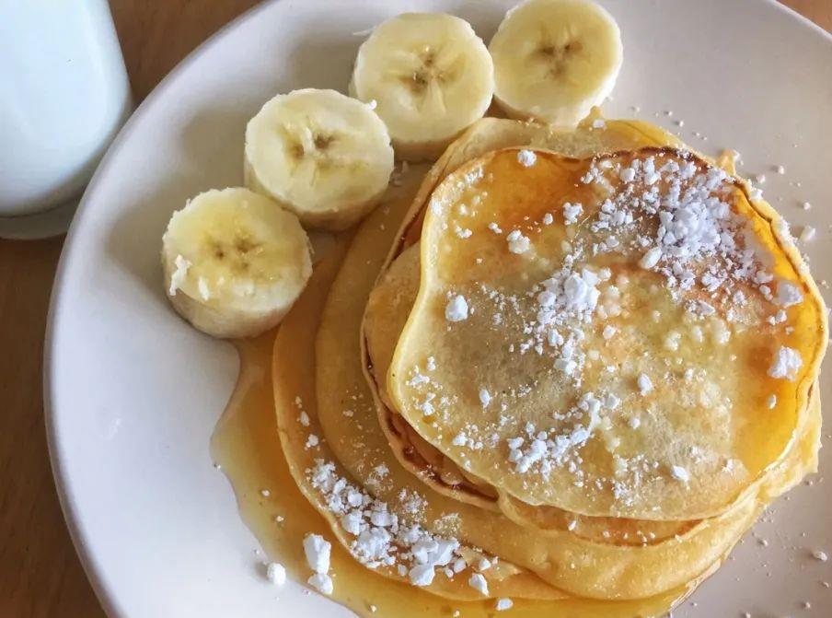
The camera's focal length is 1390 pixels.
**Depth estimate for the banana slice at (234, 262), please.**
Roughly 0.310 meters.

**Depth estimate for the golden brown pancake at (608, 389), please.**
Roughly 0.300 meters.

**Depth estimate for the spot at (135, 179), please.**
Roughly 0.317 meters.

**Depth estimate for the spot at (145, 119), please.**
Roughly 0.319 meters.

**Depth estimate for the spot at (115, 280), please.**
Roughly 0.311 meters.

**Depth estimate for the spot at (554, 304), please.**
Roughly 0.301 meters.

